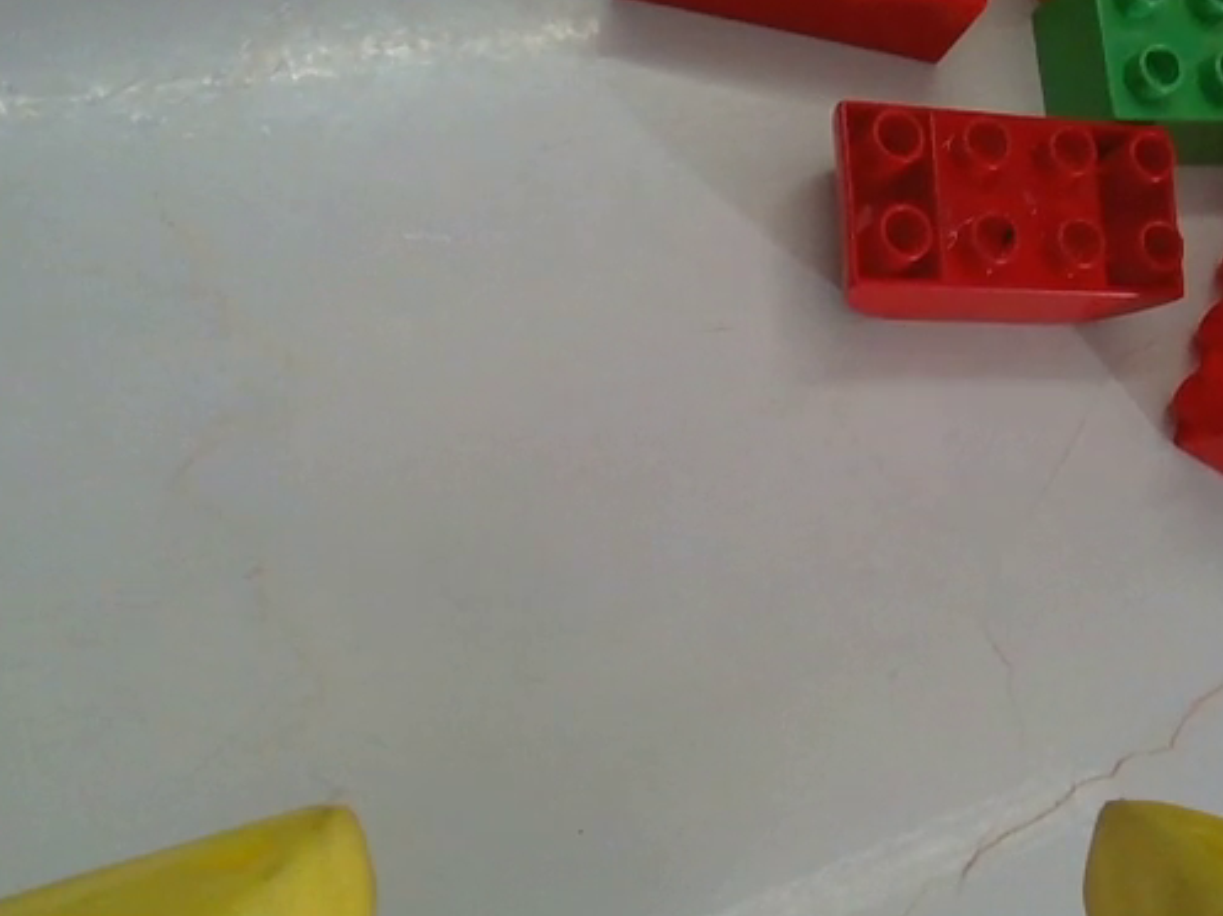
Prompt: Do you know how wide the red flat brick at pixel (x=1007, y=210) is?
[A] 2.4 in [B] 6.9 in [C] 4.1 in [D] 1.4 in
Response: [D] 1.4 in

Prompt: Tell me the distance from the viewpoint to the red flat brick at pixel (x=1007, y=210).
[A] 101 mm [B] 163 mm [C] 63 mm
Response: [B] 163 mm

